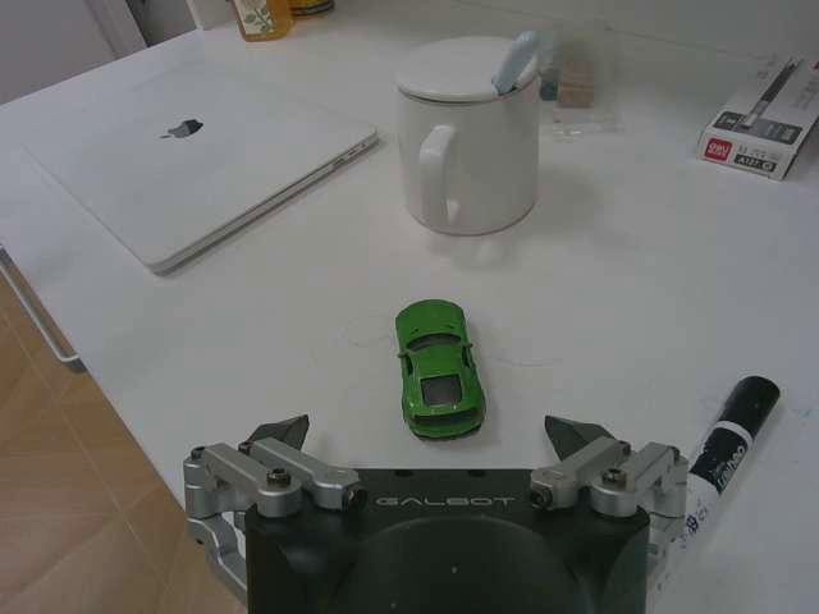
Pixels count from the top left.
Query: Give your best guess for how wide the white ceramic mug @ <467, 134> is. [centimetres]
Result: It measures about 8.5 cm.
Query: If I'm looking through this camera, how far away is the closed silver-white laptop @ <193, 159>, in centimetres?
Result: 41.2 cm or so.
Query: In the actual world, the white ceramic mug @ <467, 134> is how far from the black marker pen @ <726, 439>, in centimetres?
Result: Best guess: 19.3 cm.
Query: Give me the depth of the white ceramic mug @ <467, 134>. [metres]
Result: 0.275 m, roughly.
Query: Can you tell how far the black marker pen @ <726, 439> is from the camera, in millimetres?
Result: Looks like 205 mm.
